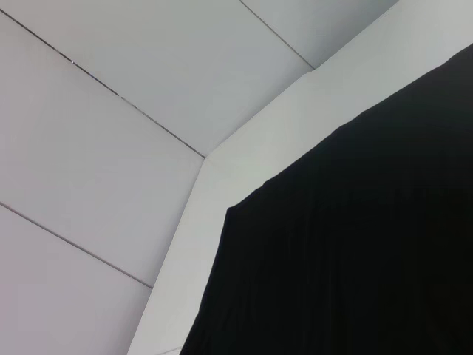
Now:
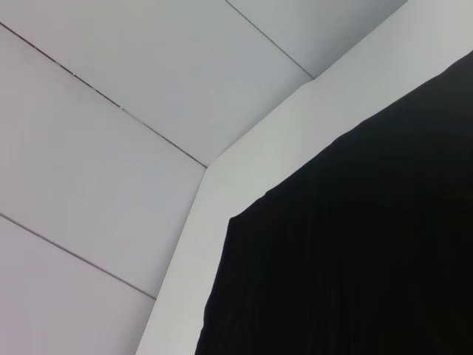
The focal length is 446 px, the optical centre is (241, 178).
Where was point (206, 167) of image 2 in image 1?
[204, 157]
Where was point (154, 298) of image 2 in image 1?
[150, 287]
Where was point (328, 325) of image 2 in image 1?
[324, 315]
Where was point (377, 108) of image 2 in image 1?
[377, 99]
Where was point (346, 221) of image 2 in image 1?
[344, 212]
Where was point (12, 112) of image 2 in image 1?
[10, 99]
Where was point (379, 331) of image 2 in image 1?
[375, 322]
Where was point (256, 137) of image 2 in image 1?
[255, 128]
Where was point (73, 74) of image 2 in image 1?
[71, 61]
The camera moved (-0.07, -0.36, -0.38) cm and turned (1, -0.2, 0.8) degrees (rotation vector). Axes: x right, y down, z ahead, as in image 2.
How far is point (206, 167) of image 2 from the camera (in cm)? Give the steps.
Same point in image 1: (204, 157)
Lens distortion: small
Corrected for the turn = (204, 157) rotated by (-1, 0.2, -0.8) degrees = (205, 165)
Shift in y = 165 - 167 = -2 px, too small to triangulate
Depth by eye ≈ 124.3 cm
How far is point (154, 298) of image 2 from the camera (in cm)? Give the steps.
Same point in image 1: (150, 287)
Lens distortion: small
Corrected for the turn = (150, 287) rotated by (-1, 0.2, -0.8) degrees = (153, 296)
Shift in y = 296 - 298 = -2 px, too small to triangulate
Depth by eye ≈ 101.7 cm
